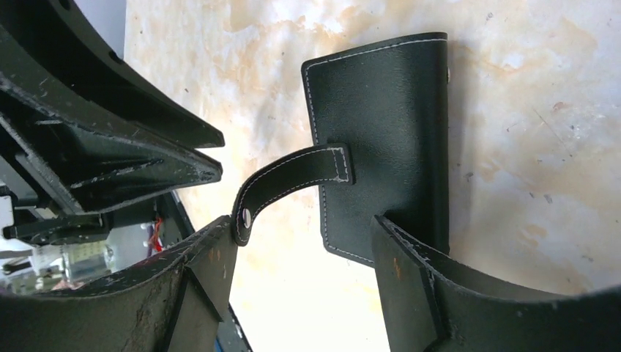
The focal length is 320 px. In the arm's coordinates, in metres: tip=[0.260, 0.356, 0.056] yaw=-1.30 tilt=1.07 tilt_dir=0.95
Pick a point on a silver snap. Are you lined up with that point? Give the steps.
Silver snap: pixel (248, 218)
Where the gripper would land if it went straight down: (342, 213)
Gap right in the picture ≈ -0.009 m
Gap up in the picture ≈ 0.004 m
Picture right, in the arm's axes = (cos(yaw), sin(yaw)) = (cos(-1.30), sin(-1.30)) = (0.267, -0.964)
Picture up, in the arm's axes = (-sin(yaw), cos(yaw)) = (0.964, 0.267)
Move = gap right × picture right + gap up × picture up = -0.009 × (0.267, -0.964) + 0.004 × (0.964, 0.267) = (0.001, 0.010) m
New position = tip + move = (0.260, 0.356) + (0.001, 0.010) = (0.261, 0.366) m
Distance to move = √(0.001² + 0.010²) = 0.010 m
Lined up (within 0.02 m)? 0.010 < 0.02, so yes
